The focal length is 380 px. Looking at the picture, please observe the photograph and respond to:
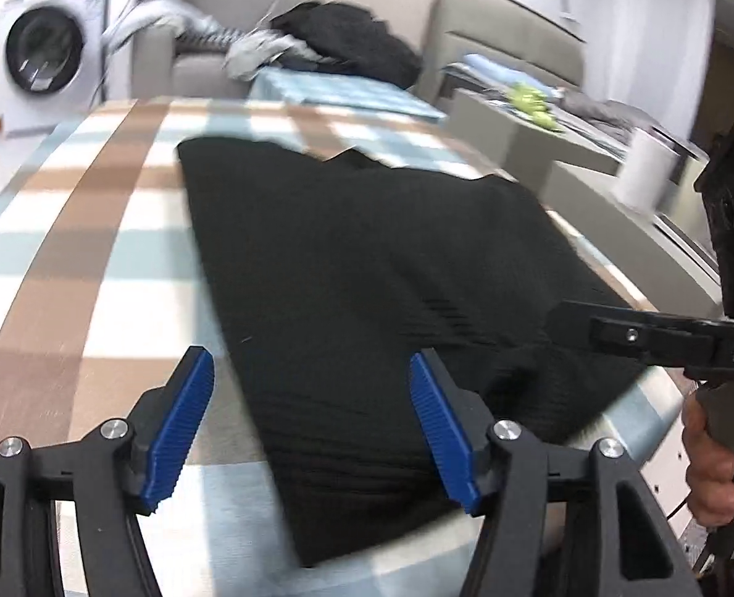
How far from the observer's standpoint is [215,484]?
0.156 metres

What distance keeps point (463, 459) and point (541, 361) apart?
0.191 m

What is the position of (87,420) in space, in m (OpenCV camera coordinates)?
(-0.142, 0.070, 0.153)

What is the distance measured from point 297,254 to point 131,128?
39.7 cm

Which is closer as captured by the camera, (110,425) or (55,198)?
(110,425)

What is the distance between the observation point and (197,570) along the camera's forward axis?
122mm

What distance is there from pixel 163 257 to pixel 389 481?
22.6 centimetres

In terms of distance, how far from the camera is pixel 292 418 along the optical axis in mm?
174

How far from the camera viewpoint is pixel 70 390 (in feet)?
0.523

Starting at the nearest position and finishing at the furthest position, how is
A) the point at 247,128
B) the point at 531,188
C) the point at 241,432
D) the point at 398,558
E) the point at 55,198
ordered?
1. the point at 398,558
2. the point at 241,432
3. the point at 55,198
4. the point at 247,128
5. the point at 531,188

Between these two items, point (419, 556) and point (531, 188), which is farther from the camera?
point (531, 188)

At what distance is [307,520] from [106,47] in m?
2.022

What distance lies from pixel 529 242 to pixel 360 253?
0.659 ft

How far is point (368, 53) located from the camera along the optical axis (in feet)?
5.669

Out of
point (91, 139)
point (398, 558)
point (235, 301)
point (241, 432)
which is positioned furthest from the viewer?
point (91, 139)

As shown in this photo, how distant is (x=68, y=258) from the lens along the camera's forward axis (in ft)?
0.747

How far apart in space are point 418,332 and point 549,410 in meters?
0.104

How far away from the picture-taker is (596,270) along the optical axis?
0.429 metres

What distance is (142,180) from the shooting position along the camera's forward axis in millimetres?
337

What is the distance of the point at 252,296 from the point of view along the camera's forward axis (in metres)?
0.229

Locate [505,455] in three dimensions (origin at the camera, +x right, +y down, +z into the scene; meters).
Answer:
(0.031, 0.035, 0.076)

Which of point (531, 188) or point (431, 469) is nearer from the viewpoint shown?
point (431, 469)

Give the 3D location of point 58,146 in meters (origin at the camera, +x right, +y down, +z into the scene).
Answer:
(-0.411, -0.196, 0.355)
